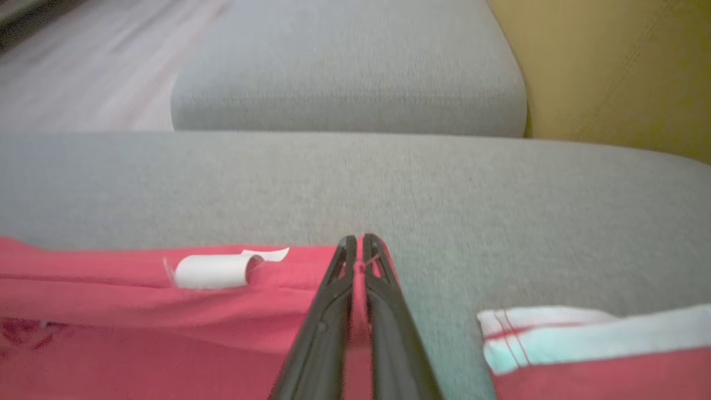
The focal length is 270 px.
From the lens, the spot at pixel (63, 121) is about 97 cm away.
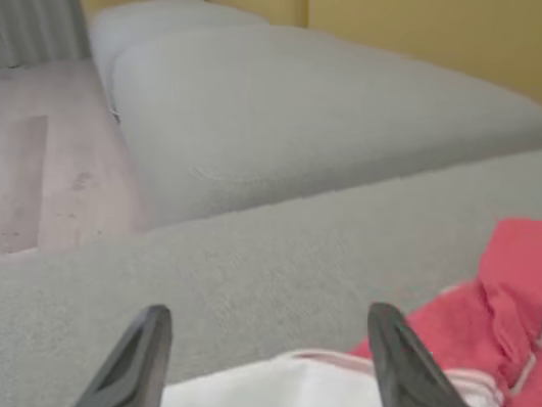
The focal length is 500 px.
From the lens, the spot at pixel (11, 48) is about 322 cm away.
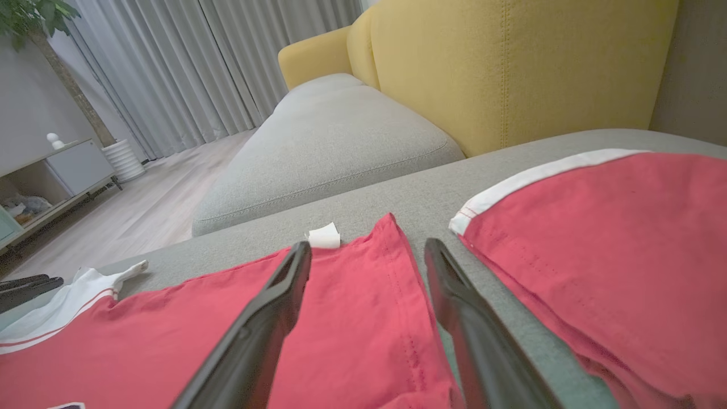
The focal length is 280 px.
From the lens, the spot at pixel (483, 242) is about 18 cm away.
